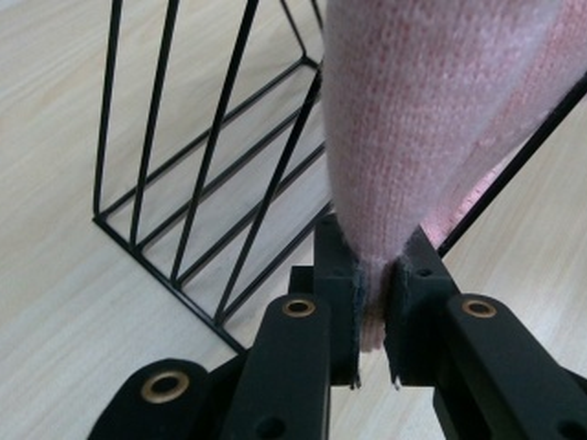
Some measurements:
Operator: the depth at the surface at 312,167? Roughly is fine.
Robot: approx. 0.27 metres
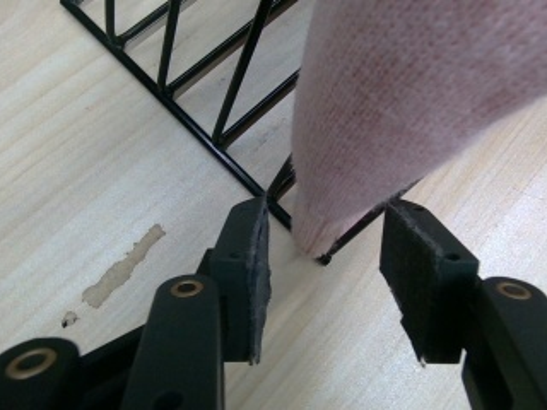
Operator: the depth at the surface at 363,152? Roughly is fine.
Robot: approx. 0.07 metres
